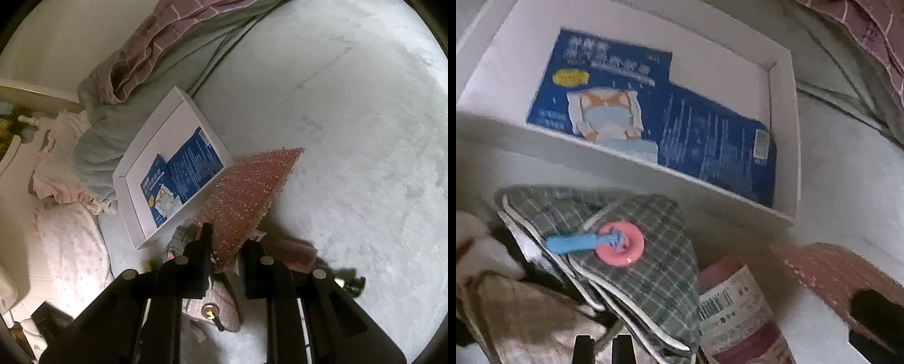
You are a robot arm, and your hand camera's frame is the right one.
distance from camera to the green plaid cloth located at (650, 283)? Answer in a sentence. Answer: From the lens, the green plaid cloth located at (650, 283) is about 0.162 metres away.
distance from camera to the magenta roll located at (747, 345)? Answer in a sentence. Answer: From the lens, the magenta roll located at (747, 345) is about 0.182 metres away.
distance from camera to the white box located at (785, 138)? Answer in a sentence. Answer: From the lens, the white box located at (785, 138) is about 0.309 metres away.
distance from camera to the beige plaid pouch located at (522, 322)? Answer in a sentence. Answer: From the lens, the beige plaid pouch located at (522, 322) is about 0.131 metres away.
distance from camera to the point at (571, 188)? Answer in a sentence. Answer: From the lens, the point at (571, 188) is about 0.228 metres away.
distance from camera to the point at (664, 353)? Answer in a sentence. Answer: From the lens, the point at (664, 353) is about 0.156 metres away.
